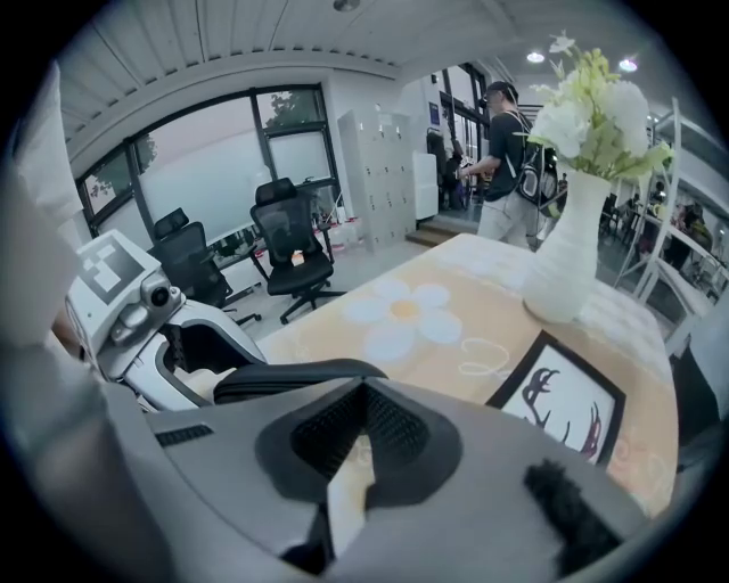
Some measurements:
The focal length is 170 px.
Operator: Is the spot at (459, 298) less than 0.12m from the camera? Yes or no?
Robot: no
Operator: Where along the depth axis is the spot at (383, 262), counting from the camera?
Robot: 2.09m
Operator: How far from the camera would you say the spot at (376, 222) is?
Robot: 2.19m
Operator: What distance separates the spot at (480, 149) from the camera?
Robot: 3.05m
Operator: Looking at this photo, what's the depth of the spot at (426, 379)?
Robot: 0.17m
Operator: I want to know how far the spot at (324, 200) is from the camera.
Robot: 2.51m
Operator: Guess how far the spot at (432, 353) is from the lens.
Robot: 0.19m
